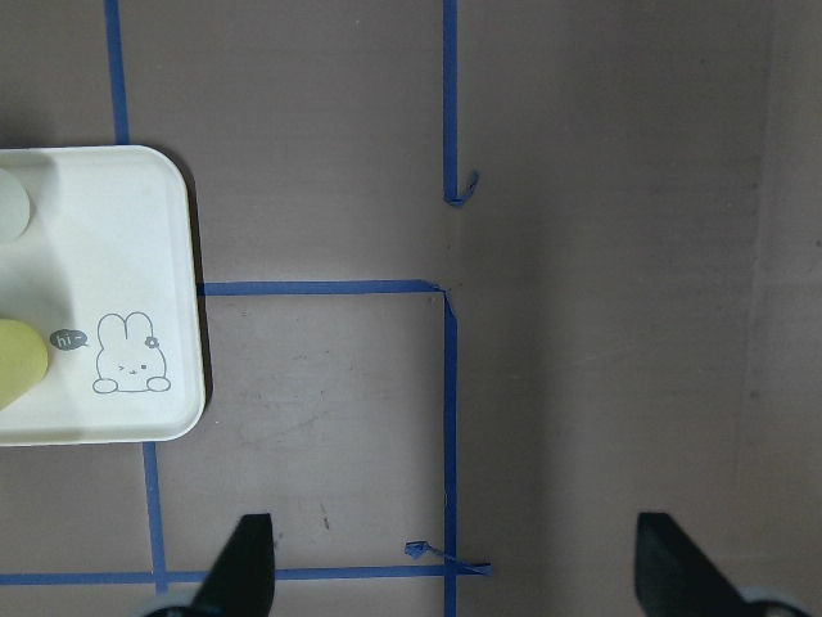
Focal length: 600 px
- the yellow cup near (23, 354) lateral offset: Left 0.292 m
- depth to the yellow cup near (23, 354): 0.423 m
